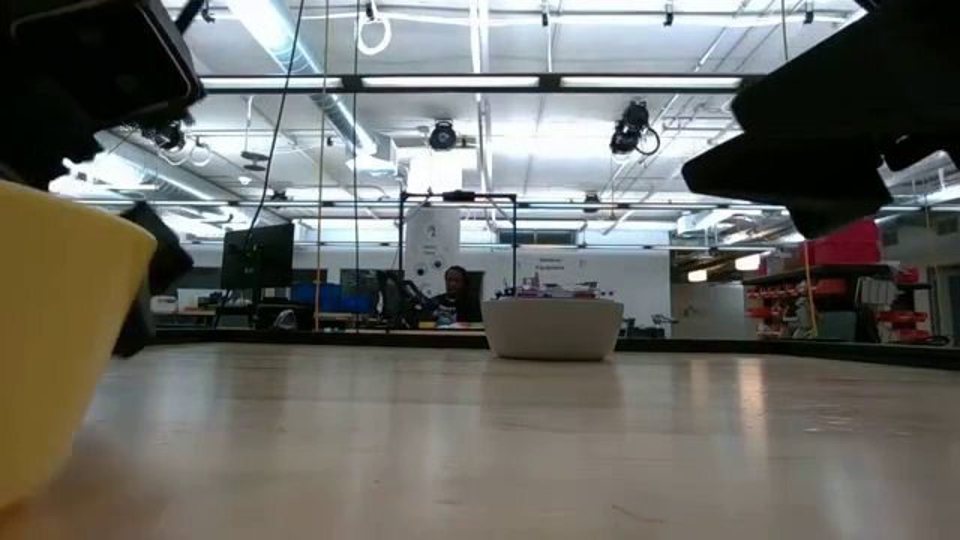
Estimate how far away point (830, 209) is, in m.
0.187
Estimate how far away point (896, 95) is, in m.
0.125
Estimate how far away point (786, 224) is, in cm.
24.2
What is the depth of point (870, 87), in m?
0.127
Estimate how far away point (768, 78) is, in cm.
13.5
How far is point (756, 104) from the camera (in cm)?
13.5
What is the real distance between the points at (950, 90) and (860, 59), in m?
0.021
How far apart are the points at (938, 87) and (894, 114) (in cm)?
1.1
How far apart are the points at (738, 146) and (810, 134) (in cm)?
4.6
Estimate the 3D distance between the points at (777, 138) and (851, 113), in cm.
5.8
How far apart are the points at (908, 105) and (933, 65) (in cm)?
1.4
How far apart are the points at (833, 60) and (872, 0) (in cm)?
9.7
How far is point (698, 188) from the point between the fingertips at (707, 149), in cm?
2.1
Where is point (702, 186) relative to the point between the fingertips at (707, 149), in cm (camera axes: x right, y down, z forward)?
0.7, 0.9, 1.8
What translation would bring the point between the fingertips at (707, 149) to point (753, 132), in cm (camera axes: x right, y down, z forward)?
0.3, 0.1, -2.2
